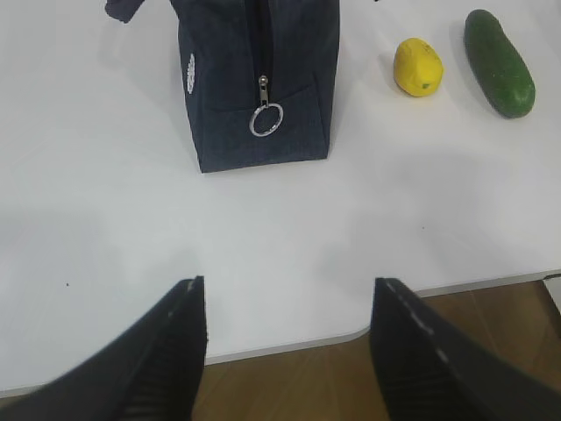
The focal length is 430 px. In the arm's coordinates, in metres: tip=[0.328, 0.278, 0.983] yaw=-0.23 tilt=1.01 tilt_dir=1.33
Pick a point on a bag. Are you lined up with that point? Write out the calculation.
Bag: pixel (254, 78)
Going straight down, the gripper lands: below the image
Error right in the image ~ -0.023 m
Error up in the image ~ 0.248 m
Image right, in the arm's axes = (cos(yaw), sin(yaw)) = (cos(-0.23), sin(-0.23)) = (0.974, -0.228)
Image up, in the arm's axes = (-sin(yaw), cos(yaw)) = (0.228, 0.974)
Move = error right * image right + error up * image up = -0.023 * (0.974, -0.228) + 0.248 * (0.228, 0.974) = (0.034, 0.247) m
New position = tip + move = (0.328, 0.278) + (0.034, 0.247) = (0.362, 0.525) m
Length of the move = sqrt(0.034**2 + 0.247**2) = 0.249 m
Lined up (within 0.02 m)? 0.249 >= 0.02, so no
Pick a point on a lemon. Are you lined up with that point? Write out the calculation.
Lemon: pixel (418, 67)
Going straight down, the gripper lands: below the image
Error right in the image ~ 0.147 m
Error up in the image ~ 0.347 m
Image right, in the arm's axes = (cos(yaw), sin(yaw)) = (cos(-0.23), sin(-0.23)) = (0.974, -0.228)
Image up, in the arm's axes = (-sin(yaw), cos(yaw)) = (0.228, 0.974)
Move = error right * image right + error up * image up = 0.147 * (0.974, -0.228) + 0.347 * (0.228, 0.974) = (0.222, 0.304) m
New position = tip + move = (0.328, 0.278) + (0.222, 0.304) = (0.550, 0.582) m
Length of the move = sqrt(0.222**2 + 0.304**2) = 0.376 m
Lined up (within 0.02 m)? 0.376 >= 0.02, so no
